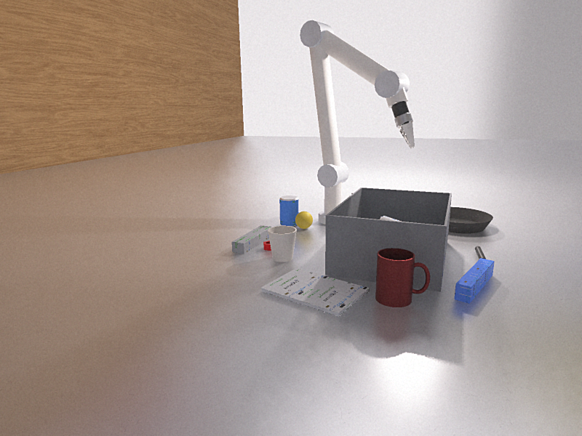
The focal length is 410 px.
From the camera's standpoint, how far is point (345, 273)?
1.09m

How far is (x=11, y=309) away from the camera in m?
0.95

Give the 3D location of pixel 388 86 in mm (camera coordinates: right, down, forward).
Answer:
(323, -437, 1353)

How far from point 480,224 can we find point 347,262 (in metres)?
0.63

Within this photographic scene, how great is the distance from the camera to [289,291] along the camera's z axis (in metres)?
1.00

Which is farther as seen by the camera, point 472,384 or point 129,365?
point 129,365

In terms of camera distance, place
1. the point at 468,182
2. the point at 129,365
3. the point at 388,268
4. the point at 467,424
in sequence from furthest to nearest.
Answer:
the point at 468,182, the point at 388,268, the point at 129,365, the point at 467,424

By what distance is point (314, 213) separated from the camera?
1.76m

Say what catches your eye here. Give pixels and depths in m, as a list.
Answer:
- ball (303,219): 1.502 m
- cup (282,243): 1.190 m
- book (316,291): 0.997 m
- mug (397,277): 0.915 m

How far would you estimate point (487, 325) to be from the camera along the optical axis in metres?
0.85

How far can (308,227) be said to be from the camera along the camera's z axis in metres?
1.52

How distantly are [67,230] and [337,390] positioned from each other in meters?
1.31

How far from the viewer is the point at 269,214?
1.75 metres

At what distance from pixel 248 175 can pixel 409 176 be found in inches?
41.34

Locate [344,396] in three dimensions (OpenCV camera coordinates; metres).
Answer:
(0.086, 0.287, 0.653)

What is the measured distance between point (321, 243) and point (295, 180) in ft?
3.92

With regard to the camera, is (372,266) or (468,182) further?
(468,182)

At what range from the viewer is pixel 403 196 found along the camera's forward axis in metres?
1.38
